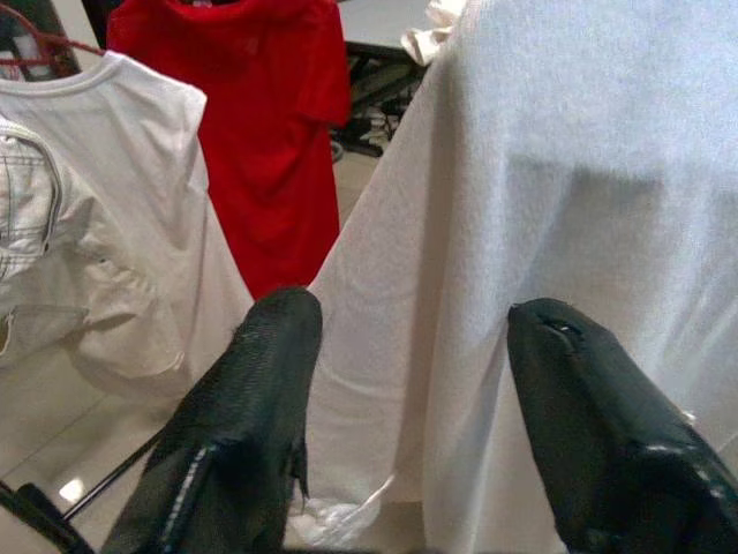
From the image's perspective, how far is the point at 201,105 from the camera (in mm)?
575

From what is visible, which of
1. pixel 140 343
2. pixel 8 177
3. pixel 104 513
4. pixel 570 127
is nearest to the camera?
pixel 570 127

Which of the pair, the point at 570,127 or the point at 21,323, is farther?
the point at 21,323

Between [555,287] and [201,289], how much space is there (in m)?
0.725

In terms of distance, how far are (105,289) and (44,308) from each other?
2.65 inches

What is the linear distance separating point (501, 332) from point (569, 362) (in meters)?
0.036

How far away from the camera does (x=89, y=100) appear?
1.803ft

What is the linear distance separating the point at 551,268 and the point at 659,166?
28mm

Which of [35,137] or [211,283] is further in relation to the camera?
[211,283]

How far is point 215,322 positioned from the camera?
0.801 metres

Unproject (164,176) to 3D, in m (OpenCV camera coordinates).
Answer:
(-0.277, -0.136, 0.608)

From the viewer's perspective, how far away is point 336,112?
80.6 centimetres

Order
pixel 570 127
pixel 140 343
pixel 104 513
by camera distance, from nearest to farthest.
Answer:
pixel 570 127 → pixel 140 343 → pixel 104 513

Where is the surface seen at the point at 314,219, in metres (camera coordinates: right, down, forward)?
(-0.125, -0.121, 0.945)

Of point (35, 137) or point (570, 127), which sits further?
point (35, 137)

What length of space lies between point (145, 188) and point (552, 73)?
25.20 inches

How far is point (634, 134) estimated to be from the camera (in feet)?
0.295

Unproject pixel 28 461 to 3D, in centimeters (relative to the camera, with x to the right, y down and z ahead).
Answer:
(-70.1, 36.1, 94.1)

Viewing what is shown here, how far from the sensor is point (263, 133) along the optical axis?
32.08 inches

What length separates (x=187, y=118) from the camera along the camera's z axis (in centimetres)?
57.2

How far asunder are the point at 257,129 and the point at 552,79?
2.594 feet

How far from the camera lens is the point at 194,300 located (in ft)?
2.478

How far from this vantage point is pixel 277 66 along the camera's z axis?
0.762 metres
